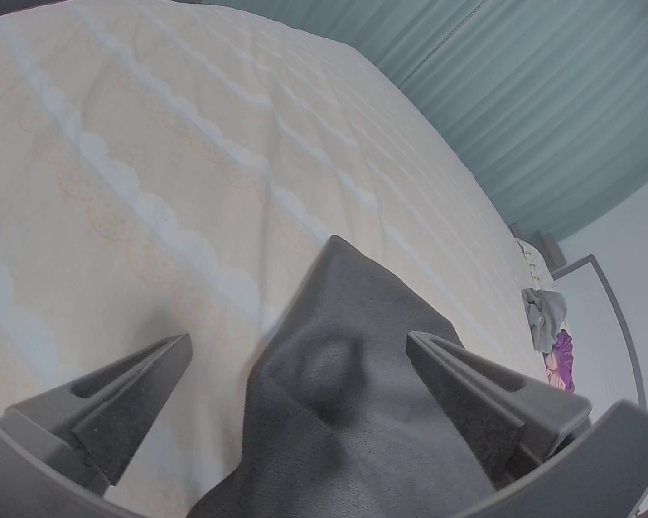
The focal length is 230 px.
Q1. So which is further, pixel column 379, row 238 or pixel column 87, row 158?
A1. Of pixel column 379, row 238 and pixel column 87, row 158, the camera is farther from pixel column 379, row 238.

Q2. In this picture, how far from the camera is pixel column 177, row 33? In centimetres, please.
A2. The estimated depth of pixel column 177, row 33 from the camera is 14.9 cm.

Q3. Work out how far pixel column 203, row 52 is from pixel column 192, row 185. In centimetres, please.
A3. The distance from pixel column 203, row 52 to pixel column 192, row 185 is 18.1 cm.

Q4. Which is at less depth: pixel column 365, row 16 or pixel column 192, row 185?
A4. Depth-wise, of pixel column 365, row 16 and pixel column 192, row 185, the nearer is pixel column 192, row 185.

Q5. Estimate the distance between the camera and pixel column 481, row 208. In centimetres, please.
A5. The range from the camera to pixel column 481, row 208 is 74.8 cm.

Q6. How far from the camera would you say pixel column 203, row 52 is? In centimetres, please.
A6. The depth at pixel column 203, row 52 is 16.3 cm.

